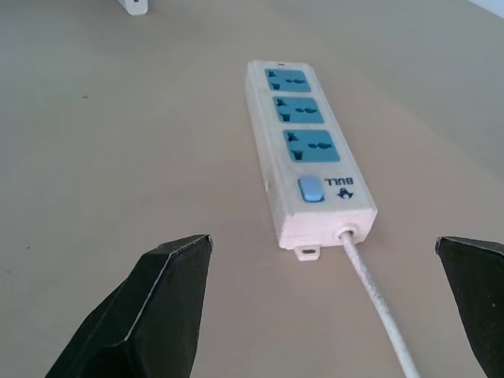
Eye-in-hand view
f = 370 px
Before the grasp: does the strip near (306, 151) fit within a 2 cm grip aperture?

Nope

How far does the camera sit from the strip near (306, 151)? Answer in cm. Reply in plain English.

Estimated at 23.0 cm.

